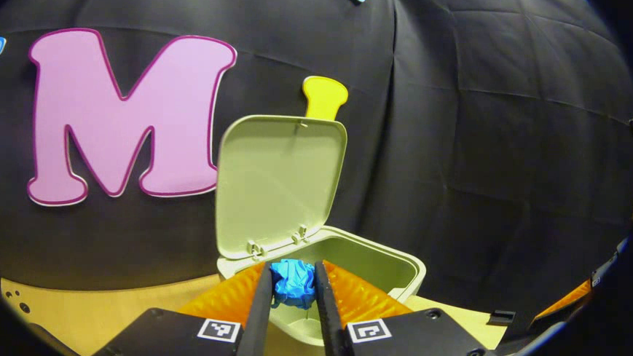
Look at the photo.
Input: Out of the spot at pixel column 280, row 163 and the spot at pixel column 351, row 180, which is closer in?
Output: The spot at pixel column 280, row 163.
Input: Would the spot at pixel column 477, row 244 be more than 10 inches from the camera in this shot?
Output: Yes.
Input: What's the depth of the spot at pixel column 264, row 307 in this frame in inches?
Output: Approximately 3.4 inches.
Input: Can you tell if the spot at pixel column 237, row 6 is more than 20 inches away from the camera?
Output: No.
Input: How far away does the spot at pixel column 277, row 30 sit from the point where this was shot in inches?
Output: Approximately 14.7 inches.
Input: How far off is the spot at pixel column 454, row 129 from whoever took this picture in inches?
Output: Approximately 28.1 inches.
Input: How far apart, point to point, are the spot at pixel column 264, row 307 and the spot at pixel column 351, row 180 in inches?
Output: Approximately 27.6 inches.
Input: Roughly how far is the spot at pixel column 277, row 30 from the spot at pixel column 237, row 6 in the actual scene in inches?
Output: Approximately 4.1 inches.
